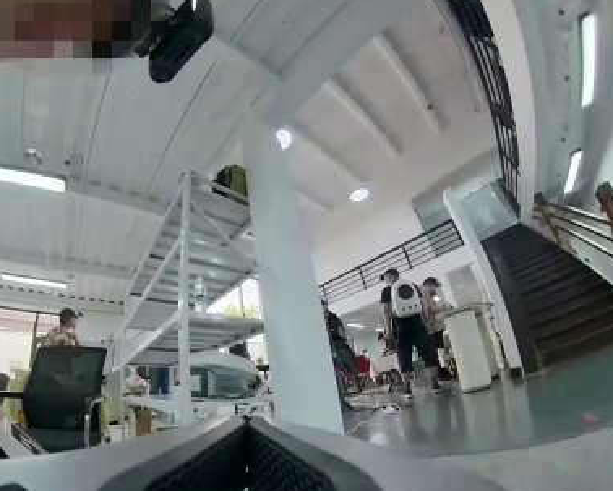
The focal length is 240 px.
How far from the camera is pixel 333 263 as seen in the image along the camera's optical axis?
8.62 metres

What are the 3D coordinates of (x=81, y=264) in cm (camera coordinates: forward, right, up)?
(309.9, -374.7, -14.2)

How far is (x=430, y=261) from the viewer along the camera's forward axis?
6472mm

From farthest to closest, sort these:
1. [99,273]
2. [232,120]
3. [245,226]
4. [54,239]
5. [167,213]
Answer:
[99,273]
[54,239]
[232,120]
[245,226]
[167,213]

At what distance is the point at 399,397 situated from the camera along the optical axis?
96.66 inches

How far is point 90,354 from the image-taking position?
103.5cm

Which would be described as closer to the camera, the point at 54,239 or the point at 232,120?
the point at 232,120

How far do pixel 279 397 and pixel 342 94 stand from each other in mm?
5997

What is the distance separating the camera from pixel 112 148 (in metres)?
1.97

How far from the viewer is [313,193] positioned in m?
7.97

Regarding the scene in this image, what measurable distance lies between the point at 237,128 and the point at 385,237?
20.708ft

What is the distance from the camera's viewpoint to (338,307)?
7.84 m

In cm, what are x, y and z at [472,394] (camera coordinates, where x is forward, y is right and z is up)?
(166.8, 144.4, -112.7)

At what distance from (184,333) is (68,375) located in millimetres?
923

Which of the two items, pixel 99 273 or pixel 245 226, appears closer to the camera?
pixel 245 226

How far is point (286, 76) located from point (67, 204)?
2.88m

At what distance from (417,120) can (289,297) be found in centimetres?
712.6

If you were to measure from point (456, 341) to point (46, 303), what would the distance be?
720.6 centimetres

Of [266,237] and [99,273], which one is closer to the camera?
[266,237]

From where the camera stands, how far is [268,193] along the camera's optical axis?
1.55m

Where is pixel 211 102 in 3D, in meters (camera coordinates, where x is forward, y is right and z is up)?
(2.000, -0.771, 1.300)

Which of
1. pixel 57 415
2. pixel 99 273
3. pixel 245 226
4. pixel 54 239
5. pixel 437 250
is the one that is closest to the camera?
pixel 57 415

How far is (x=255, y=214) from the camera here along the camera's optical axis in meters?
1.57
